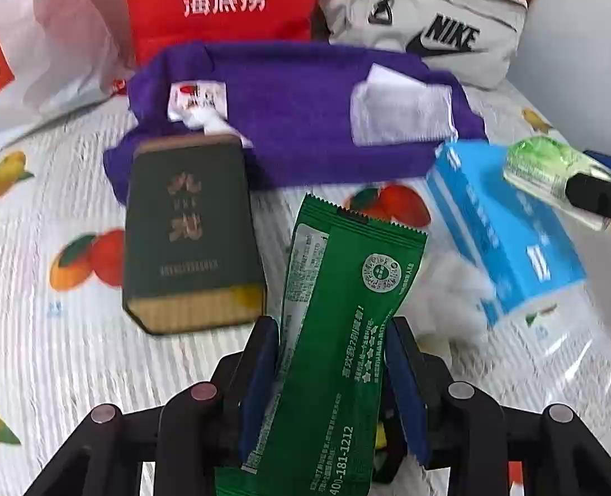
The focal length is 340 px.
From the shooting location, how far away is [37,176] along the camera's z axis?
26.0cm

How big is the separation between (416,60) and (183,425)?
0.47 meters

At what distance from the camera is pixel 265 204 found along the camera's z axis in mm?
276

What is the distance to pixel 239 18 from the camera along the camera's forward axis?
1.097 feet

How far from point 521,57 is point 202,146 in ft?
2.43

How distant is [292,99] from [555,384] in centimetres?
38.5

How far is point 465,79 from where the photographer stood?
44.7 centimetres

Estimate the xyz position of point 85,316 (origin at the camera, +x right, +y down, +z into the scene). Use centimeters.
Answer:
(-15.7, 4.9, 20.5)

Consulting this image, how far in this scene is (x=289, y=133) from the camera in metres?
0.32

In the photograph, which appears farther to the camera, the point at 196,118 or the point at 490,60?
the point at 490,60

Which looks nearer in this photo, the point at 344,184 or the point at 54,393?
the point at 54,393

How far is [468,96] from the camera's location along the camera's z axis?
43.7cm

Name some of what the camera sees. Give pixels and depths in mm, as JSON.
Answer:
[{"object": "green wet-wipe packet", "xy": [337, 354], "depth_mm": 117}]

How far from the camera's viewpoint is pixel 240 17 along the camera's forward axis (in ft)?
1.09

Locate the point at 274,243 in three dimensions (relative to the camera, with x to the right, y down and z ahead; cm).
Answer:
(-2.3, -0.3, 25.8)

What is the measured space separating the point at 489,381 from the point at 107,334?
27.4 cm

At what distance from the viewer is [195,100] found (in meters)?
0.32

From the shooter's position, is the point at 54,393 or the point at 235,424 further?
the point at 54,393
